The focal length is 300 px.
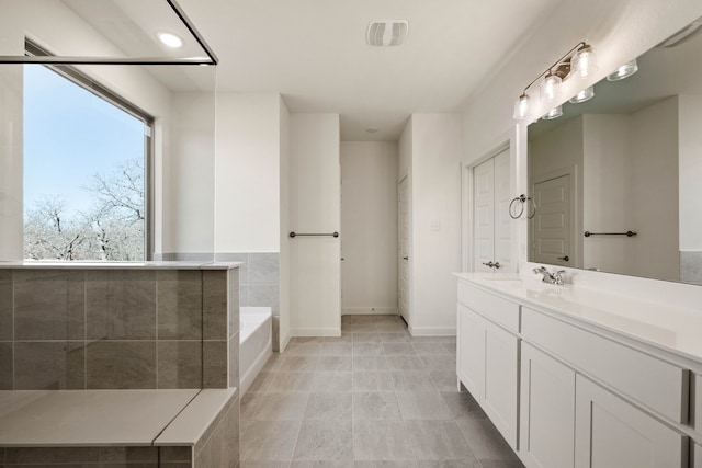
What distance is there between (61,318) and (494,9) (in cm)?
276

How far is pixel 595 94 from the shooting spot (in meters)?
1.49

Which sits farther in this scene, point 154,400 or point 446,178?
point 446,178

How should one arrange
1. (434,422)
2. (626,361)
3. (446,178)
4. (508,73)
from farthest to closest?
(446,178), (508,73), (434,422), (626,361)

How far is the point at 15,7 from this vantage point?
51.2 inches

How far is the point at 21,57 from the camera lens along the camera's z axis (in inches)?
50.1

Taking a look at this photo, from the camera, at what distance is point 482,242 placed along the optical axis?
3061 mm

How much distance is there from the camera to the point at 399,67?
2.50m

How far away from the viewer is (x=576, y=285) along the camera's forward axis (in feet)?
5.36

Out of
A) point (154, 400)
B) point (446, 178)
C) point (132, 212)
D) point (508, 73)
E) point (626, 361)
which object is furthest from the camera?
point (446, 178)

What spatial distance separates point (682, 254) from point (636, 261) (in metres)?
0.19

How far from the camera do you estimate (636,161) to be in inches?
49.9

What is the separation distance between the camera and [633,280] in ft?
4.27

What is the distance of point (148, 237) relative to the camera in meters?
1.36

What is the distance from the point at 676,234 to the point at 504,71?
6.27 feet

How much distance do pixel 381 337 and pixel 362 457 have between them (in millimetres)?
1896

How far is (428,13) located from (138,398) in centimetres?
254

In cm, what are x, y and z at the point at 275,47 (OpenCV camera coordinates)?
(-57, -142, 226)

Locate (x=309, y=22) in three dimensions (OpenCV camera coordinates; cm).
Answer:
(-27, -141, 197)

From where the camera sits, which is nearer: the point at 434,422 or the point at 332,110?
the point at 434,422

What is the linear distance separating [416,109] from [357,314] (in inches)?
114

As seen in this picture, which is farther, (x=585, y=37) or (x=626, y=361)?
(x=585, y=37)

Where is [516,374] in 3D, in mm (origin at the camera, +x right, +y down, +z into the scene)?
(784, 667, 1410)
